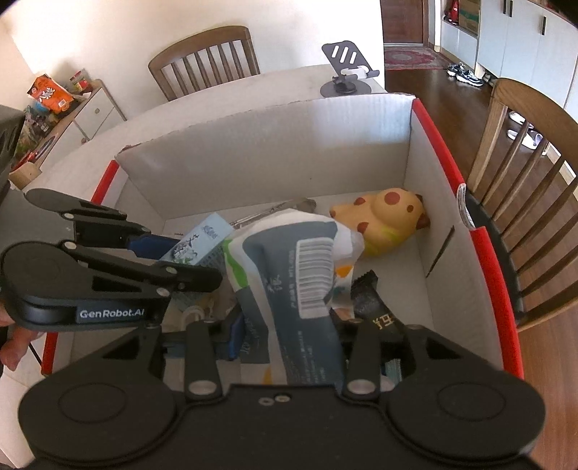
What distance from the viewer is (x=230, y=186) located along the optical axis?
0.846 ft

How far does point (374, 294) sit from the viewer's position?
0.587 feet

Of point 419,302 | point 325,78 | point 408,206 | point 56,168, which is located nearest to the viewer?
point 408,206

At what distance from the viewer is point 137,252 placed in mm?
171

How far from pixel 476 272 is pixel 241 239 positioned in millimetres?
117

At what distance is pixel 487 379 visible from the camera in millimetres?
49

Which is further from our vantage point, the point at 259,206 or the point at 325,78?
the point at 325,78

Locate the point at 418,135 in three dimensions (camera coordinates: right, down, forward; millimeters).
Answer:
(101, -84, 171)

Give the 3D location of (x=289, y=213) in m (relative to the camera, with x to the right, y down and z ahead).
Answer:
(0.003, -0.014, 0.112)

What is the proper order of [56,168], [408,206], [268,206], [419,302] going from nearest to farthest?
1. [408,206]
2. [419,302]
3. [268,206]
4. [56,168]

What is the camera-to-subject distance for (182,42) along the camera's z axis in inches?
31.35

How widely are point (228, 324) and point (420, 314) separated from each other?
16.1 centimetres

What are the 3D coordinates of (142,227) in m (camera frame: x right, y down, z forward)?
(-0.102, -0.014, 0.176)

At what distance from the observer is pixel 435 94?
1507 mm

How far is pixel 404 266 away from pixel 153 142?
0.803ft

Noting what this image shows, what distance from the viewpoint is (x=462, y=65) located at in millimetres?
1521

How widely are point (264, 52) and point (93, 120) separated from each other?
792mm

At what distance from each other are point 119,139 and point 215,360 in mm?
591

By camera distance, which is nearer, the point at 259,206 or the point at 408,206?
the point at 408,206

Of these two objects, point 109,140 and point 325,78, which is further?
point 109,140

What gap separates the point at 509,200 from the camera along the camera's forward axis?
1.504 feet

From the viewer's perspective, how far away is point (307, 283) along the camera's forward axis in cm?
9.4

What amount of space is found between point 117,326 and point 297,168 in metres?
0.195
